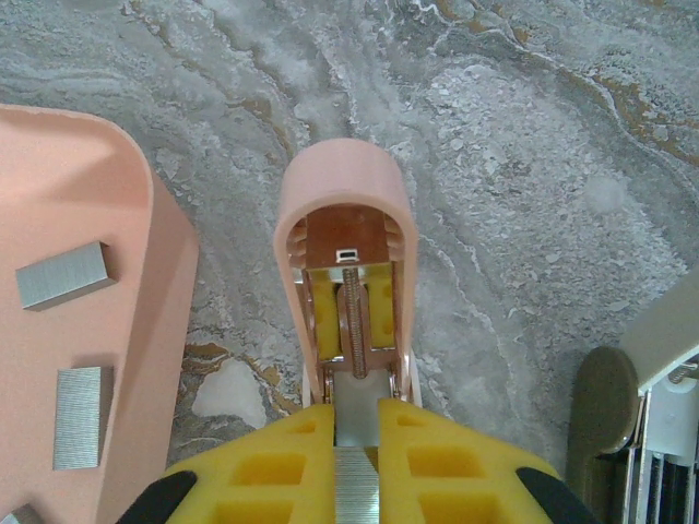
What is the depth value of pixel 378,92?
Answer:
About 140 mm
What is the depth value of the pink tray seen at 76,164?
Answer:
About 110 mm
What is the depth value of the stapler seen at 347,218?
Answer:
About 73 mm
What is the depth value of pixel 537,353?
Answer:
About 121 mm
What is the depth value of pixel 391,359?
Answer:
About 93 mm
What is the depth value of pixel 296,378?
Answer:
About 122 mm
